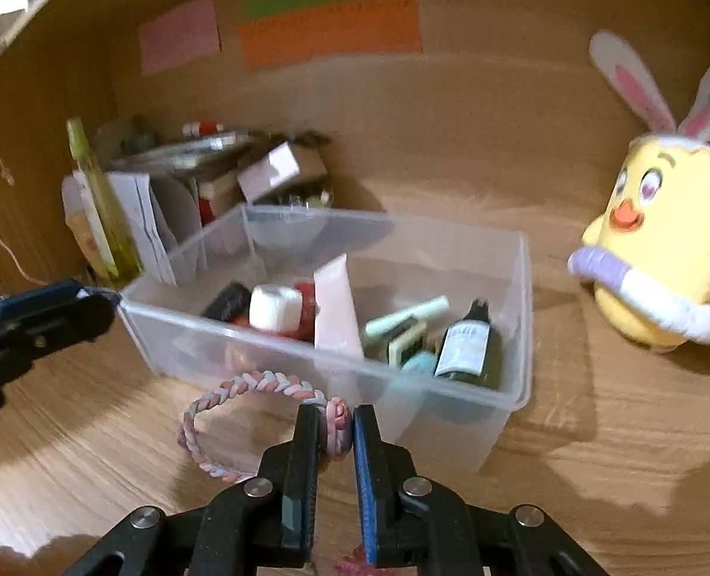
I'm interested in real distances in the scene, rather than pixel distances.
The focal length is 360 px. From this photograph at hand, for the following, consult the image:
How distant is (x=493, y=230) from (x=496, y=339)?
0.088 metres

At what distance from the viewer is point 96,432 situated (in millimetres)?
210

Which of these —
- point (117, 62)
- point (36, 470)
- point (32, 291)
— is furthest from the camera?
point (117, 62)

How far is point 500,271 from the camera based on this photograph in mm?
274

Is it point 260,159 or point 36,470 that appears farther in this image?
point 260,159

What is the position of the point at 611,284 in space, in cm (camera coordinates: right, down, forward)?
(18.3, -0.8, 21.3)

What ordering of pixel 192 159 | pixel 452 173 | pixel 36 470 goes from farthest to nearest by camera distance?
1. pixel 452 173
2. pixel 192 159
3. pixel 36 470

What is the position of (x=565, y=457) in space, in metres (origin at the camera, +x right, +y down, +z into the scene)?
(0.131, 0.099, 0.178)

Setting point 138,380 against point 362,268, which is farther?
point 362,268

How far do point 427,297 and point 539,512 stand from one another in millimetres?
257

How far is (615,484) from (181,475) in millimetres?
270

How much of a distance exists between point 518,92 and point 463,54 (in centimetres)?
6.5

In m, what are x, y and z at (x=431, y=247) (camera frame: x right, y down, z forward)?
(0.061, -0.033, 0.287)

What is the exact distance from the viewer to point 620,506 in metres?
0.141

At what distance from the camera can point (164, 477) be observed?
0.183 meters

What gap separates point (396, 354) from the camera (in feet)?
0.760

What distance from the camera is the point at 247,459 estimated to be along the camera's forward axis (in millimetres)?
197

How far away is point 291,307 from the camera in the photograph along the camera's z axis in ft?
0.852

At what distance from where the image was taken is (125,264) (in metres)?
0.377

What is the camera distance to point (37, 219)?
0.357 meters

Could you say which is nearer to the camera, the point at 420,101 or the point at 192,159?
the point at 192,159

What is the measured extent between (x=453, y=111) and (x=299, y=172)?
0.170 m

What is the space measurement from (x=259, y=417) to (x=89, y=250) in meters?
0.342
